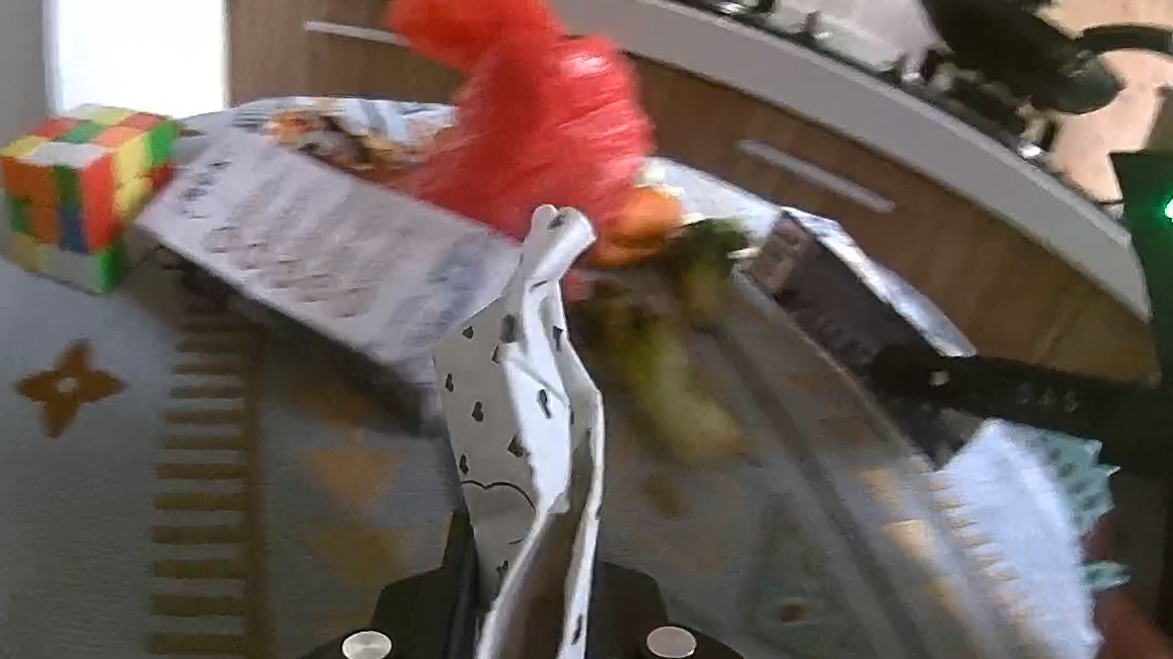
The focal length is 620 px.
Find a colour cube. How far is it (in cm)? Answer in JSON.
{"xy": [86, 170], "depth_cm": 16.9}
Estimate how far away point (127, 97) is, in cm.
55.1
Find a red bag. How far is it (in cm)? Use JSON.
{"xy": [553, 125], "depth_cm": 18.9}
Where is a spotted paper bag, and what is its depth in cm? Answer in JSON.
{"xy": [520, 399], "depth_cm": 10.2}
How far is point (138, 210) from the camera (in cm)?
20.5
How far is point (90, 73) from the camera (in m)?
0.488
